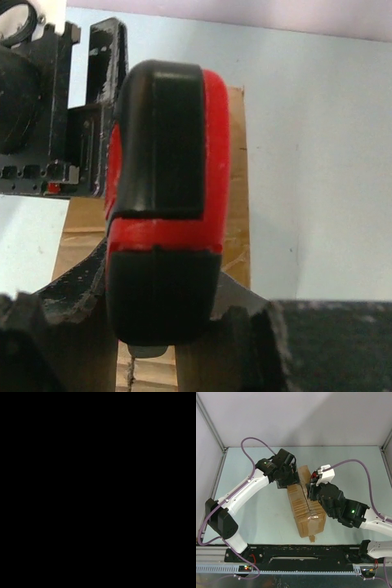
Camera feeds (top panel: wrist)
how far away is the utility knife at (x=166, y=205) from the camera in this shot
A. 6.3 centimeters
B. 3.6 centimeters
A. 6.3 centimeters
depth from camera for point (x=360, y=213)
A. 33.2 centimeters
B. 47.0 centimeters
B. 47.0 centimeters
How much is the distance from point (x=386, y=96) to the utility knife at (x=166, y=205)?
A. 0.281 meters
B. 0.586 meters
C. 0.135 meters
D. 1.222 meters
B. 0.586 meters
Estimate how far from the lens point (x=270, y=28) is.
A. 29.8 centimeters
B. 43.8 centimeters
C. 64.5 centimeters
C. 64.5 centimeters
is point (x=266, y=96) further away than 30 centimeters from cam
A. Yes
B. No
A. Yes
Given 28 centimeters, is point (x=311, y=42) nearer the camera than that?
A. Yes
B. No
B. No
